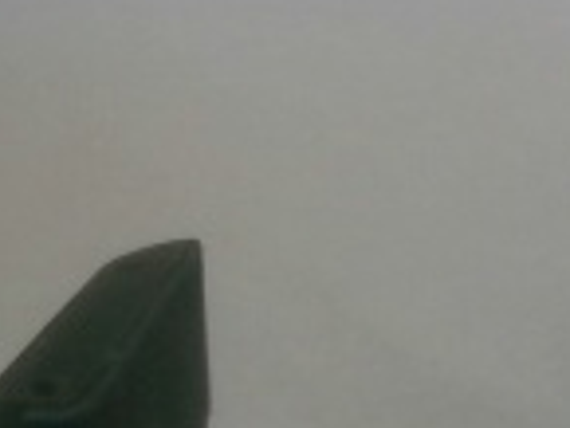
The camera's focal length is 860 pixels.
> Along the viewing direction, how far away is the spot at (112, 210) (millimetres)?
258 mm
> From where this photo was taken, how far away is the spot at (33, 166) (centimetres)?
27.8 cm
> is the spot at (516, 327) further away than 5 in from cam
Yes
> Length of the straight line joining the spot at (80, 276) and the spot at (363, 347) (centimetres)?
8.3 cm
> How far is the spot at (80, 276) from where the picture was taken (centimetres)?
24.2 cm
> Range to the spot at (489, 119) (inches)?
10.3 in
